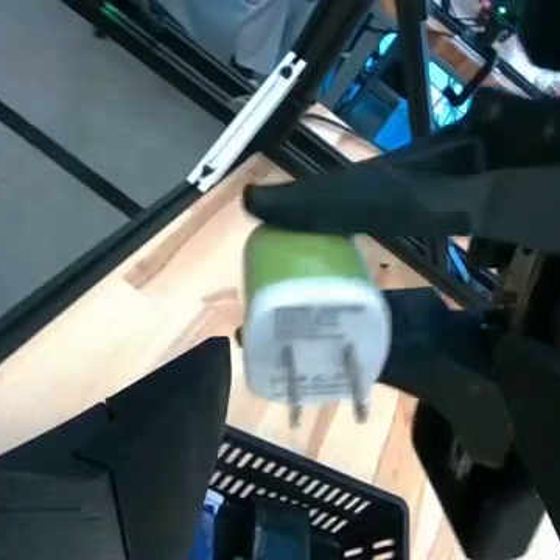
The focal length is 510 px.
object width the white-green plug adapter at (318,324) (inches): 1.1
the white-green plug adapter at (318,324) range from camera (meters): 0.100
